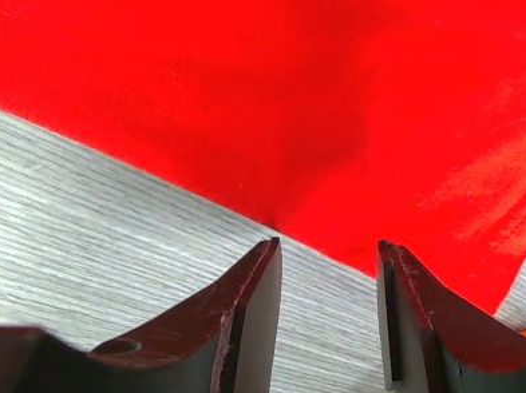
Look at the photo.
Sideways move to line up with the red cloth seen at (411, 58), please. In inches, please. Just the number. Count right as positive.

0.8

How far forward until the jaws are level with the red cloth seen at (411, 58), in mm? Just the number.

29

